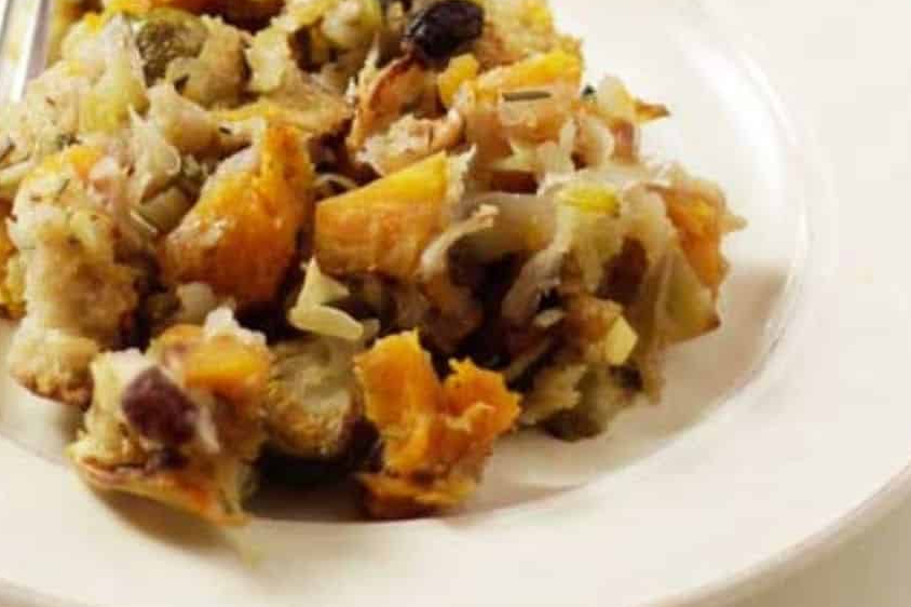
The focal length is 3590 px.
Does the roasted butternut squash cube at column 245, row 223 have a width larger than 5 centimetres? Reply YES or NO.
NO
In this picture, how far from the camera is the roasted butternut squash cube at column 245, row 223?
65.6 centimetres
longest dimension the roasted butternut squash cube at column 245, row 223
3.2 centimetres
